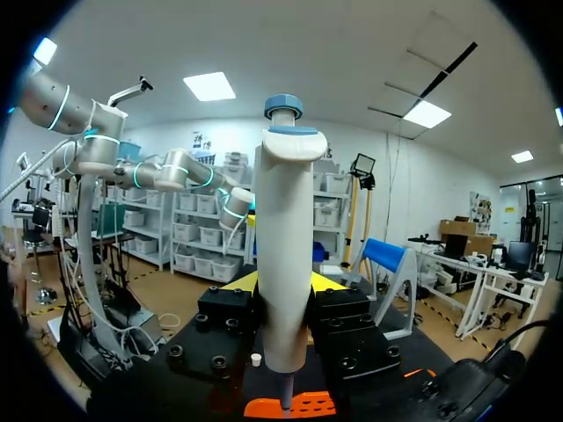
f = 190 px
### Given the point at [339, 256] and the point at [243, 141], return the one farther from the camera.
The point at [243, 141].

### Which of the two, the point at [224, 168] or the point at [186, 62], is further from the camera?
The point at [224, 168].

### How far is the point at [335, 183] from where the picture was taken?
About 2.21m.

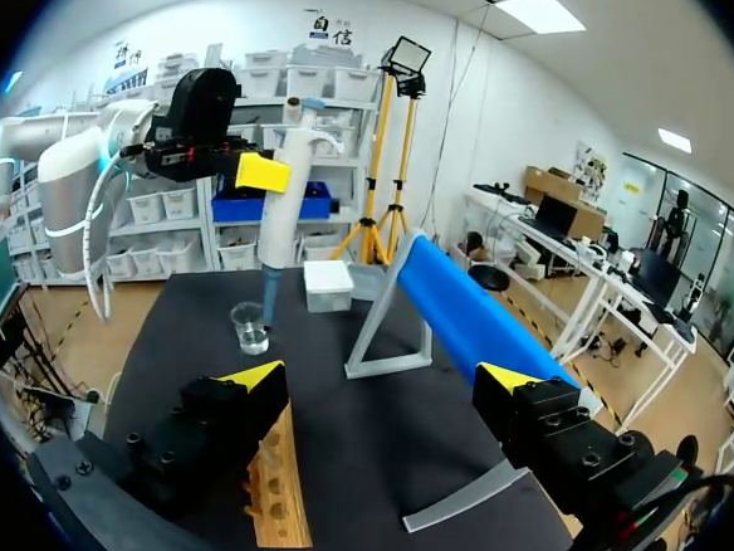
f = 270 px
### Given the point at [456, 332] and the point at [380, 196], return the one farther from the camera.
The point at [380, 196].

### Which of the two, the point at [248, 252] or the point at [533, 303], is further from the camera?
The point at [533, 303].

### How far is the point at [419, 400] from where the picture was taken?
About 0.41m.

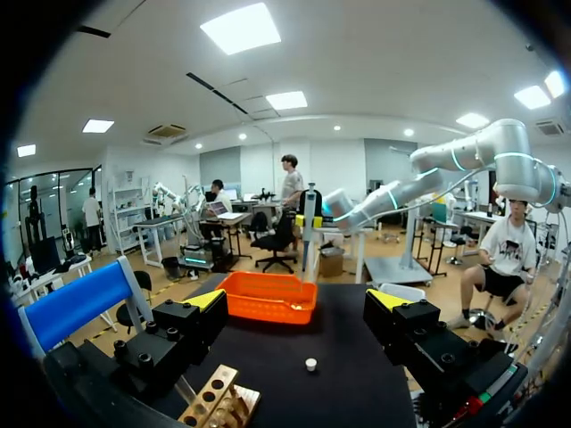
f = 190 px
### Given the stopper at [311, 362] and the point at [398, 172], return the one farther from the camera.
The point at [398, 172].

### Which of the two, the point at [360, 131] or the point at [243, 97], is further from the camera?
The point at [360, 131].

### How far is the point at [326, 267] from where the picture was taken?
About 2.31m.

